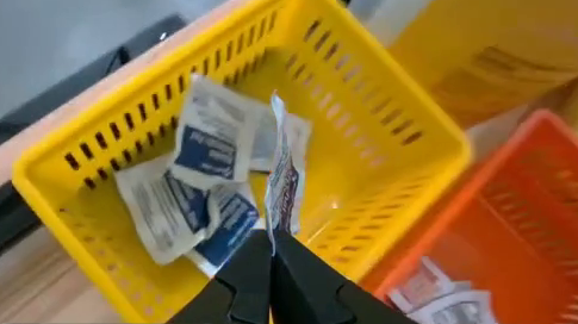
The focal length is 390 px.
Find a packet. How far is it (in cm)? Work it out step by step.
Pixel: (219, 119)
Endpoints: (205, 190), (225, 88)
Size in pixels = sqrt((225 - 205)**2 + (190 - 88)**2) = 104 px
True size ~ 5.1 cm
Depth = focal length * true size / size in pixels = 390 * 5.1 / 104 = 19.1 cm
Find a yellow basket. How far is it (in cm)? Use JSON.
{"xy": [291, 47], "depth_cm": 20.7}
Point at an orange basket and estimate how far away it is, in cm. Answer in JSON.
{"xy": [515, 232], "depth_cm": 21.9}
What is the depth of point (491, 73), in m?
0.155
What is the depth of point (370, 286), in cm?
15.0
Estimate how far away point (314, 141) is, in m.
0.214
